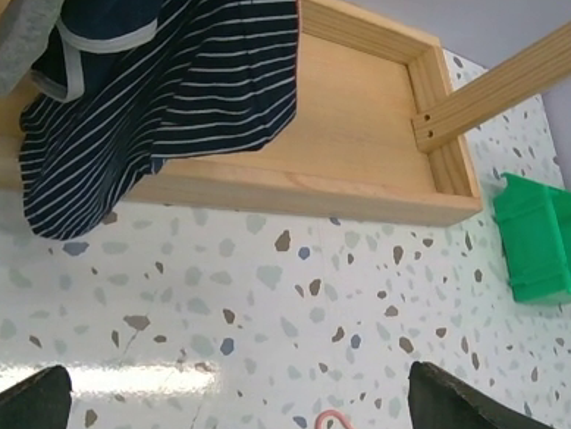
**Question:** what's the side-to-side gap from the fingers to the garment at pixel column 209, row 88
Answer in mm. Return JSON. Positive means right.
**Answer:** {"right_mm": -19}

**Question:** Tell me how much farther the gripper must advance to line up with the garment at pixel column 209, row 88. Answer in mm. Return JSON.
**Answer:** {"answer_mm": 152}

